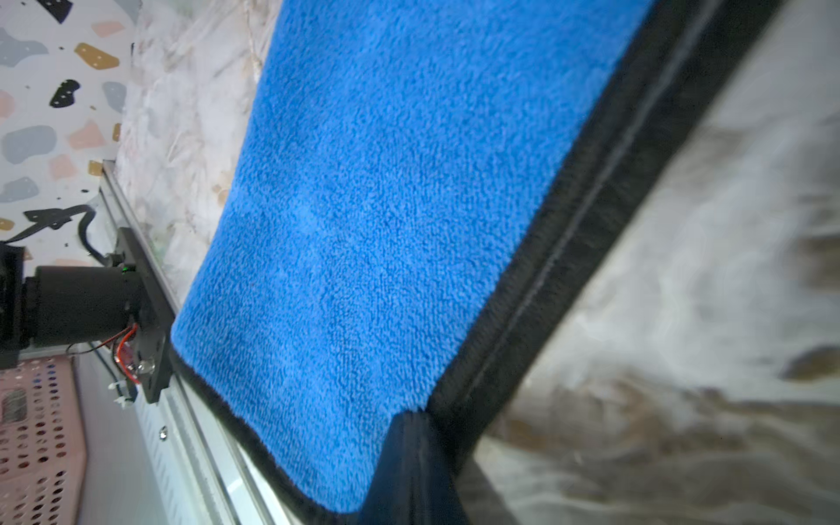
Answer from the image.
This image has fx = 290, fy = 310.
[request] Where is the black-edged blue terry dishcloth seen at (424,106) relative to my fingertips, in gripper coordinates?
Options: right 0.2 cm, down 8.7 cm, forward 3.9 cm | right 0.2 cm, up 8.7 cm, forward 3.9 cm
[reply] right 0.2 cm, up 8.7 cm, forward 3.9 cm
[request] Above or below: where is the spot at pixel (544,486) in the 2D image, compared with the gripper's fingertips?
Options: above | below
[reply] below
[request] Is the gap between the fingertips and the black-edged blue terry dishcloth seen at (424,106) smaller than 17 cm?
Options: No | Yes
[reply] Yes
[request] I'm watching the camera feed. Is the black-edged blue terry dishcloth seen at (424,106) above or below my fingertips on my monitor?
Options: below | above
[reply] above
